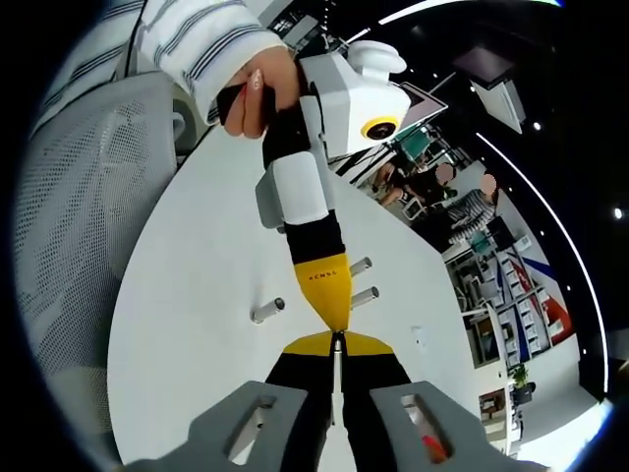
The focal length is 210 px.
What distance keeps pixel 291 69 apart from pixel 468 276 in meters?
5.479

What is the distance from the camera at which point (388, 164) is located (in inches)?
87.06

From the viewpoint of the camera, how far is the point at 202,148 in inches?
12.20

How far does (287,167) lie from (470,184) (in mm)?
6219

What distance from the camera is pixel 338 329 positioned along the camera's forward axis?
10.6 centimetres

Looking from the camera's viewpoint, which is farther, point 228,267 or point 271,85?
point 228,267

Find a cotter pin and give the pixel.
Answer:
[336,348]

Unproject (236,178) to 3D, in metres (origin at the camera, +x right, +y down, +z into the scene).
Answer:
(-0.163, -0.110, 0.334)

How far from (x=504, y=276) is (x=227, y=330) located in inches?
227.25

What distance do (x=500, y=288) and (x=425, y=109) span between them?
207.33 inches

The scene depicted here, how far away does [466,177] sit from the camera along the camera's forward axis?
4.737 meters

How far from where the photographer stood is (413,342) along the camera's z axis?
434 millimetres

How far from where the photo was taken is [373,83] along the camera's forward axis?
9.6 cm

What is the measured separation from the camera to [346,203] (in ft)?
1.847

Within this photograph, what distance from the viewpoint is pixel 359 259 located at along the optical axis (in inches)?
18.12

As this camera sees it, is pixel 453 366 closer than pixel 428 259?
Yes

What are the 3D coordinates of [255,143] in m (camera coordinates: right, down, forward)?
(-0.169, -0.226, 0.426)
